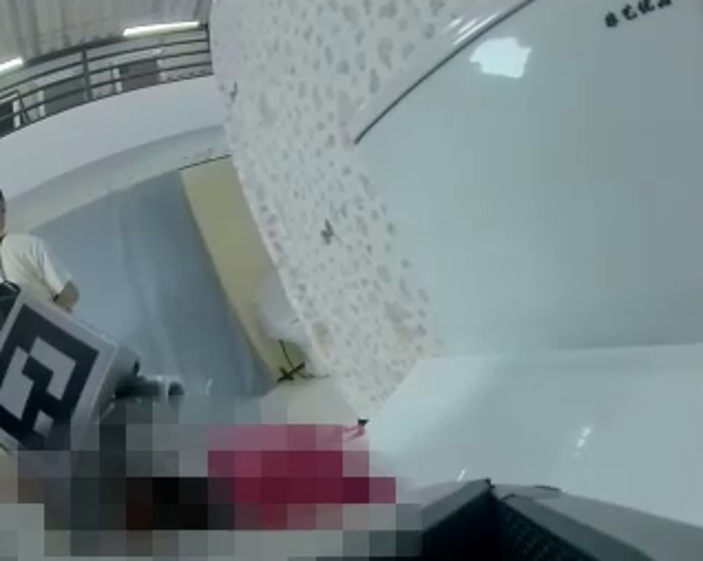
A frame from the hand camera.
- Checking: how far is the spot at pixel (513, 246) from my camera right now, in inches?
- Estimated at 10.4in.
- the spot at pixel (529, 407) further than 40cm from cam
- Nope
